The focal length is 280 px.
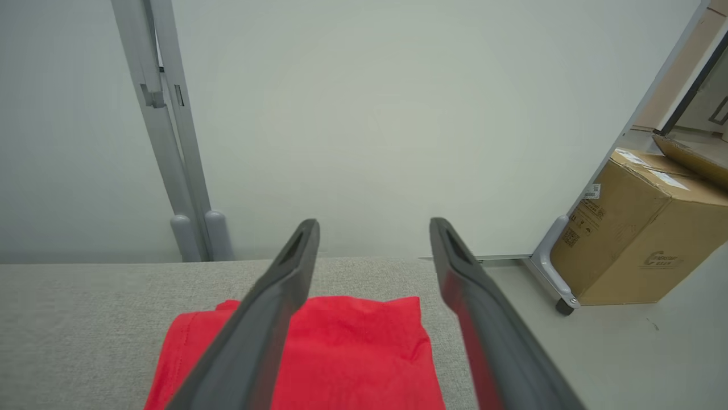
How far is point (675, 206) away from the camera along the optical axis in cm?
63.3

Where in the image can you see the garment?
[352, 352]

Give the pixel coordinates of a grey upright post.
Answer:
[170, 131]

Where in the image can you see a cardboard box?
(637, 233)
